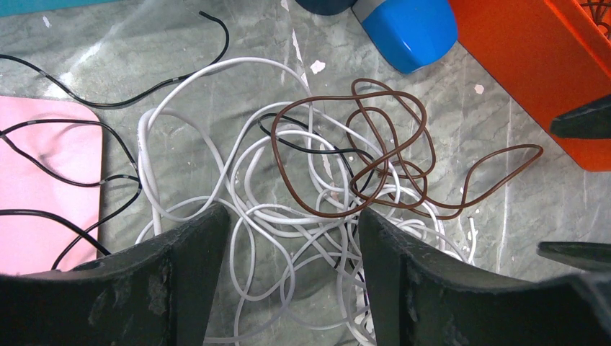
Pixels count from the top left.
(1) quick check: gripper to the left of the orange box at 535,41?
Solution: yes
(2) What displacement of the orange box at 535,41, in camera-frame left/right, up/down and forward/back, would make it coincide with the blue eraser at 410,25?
Solution: 7.1 centimeters left; 0.6 centimeters up; 0.5 centimeters back
